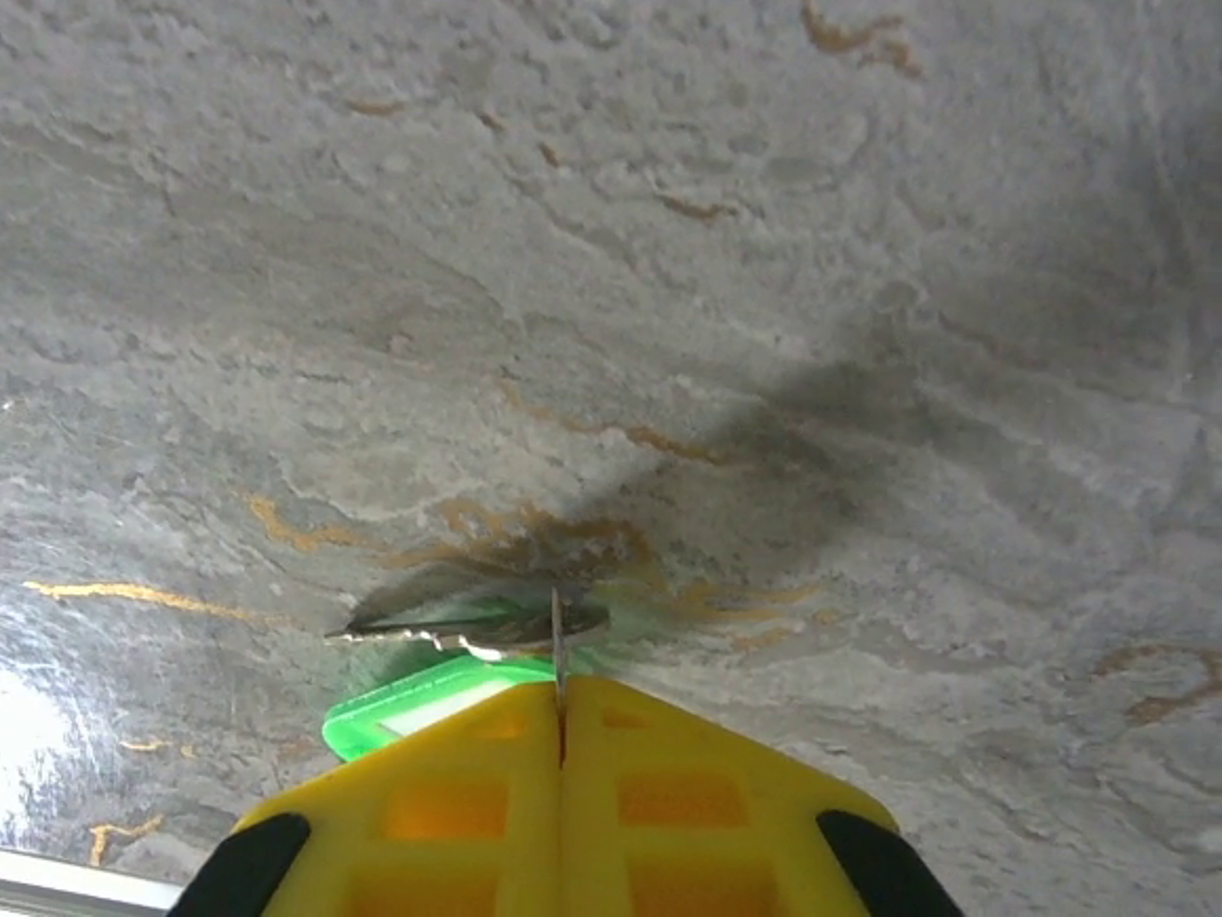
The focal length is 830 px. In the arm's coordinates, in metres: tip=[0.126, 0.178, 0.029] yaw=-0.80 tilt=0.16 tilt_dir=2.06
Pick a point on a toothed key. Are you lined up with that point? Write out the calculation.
Toothed key: pixel (466, 629)
Going straight down, the gripper lands at: (581, 624)
Offset right in the picture ≈ -0.016 m
Offset up in the picture ≈ -0.002 m
Picture right, in the arm's axes = (cos(yaw), sin(yaw)) = (cos(-0.80), sin(-0.80)) = (0.697, -0.717)
Picture up, in the arm's axes = (-sin(yaw), cos(yaw)) = (0.717, 0.697)
Move = offset right × picture right + offset up × picture up = -0.016 × (0.697, -0.717) + (-0.002) × (0.717, 0.697) = (-0.013, 0.010) m
Target = tip + move = (0.126, 0.178) + (-0.013, 0.010) = (0.113, 0.188) m
Length of the move = √((-0.013)² + 0.010²) = 0.016 m
Lined up (within 0.02 m)? 0.016 < 0.02, so yes
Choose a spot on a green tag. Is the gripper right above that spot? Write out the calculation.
Green tag: pixel (403, 707)
Going straight down, the gripper lands at: (581, 624)
Offset right in the picture ≈ -0.025 m
Offset up in the picture ≈ -0.015 m
Picture right, in the arm's axes = (cos(yaw), sin(yaw)) = (cos(-0.80), sin(-0.80)) = (0.697, -0.717)
Picture up, in the arm's axes = (-sin(yaw), cos(yaw)) = (0.717, 0.697)
Move = offset right × picture right + offset up × picture up = -0.025 × (0.697, -0.717) + (-0.015) × (0.717, 0.697) = (-0.028, 0.007) m
Target = tip + move = (0.126, 0.178) + (-0.028, 0.007) = (0.098, 0.185) m
Length of the move = √((-0.028)² + 0.007²) = 0.029 m
Lined up (within 0.02 m)? 0.029 ≥ 0.02, so no
